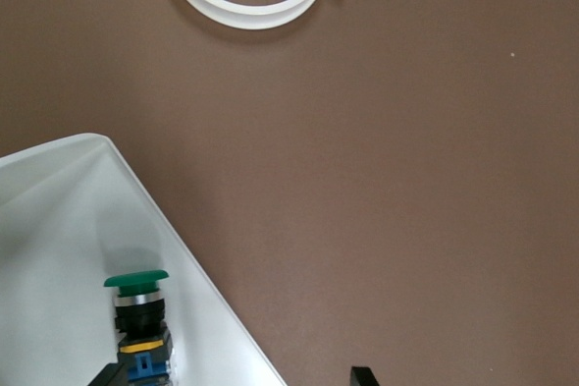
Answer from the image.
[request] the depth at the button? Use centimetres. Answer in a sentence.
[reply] From the lens, the button is about 22.1 cm away.
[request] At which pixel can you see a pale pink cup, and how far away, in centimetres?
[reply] I can't answer that: there isn't a pale pink cup in the photo.
